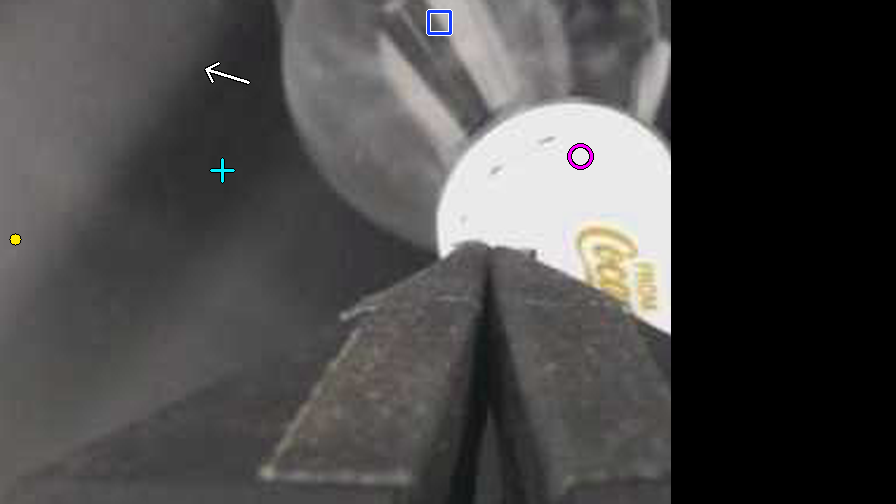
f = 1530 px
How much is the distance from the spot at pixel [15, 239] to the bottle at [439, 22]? 0.196 meters
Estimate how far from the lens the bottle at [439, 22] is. 0.197 meters
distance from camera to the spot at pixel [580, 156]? 0.170 meters
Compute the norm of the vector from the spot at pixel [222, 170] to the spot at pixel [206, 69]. 0.025 meters
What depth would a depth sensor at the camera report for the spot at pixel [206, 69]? 0.354 meters
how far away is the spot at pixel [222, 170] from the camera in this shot 0.364 meters
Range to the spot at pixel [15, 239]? 0.370 meters
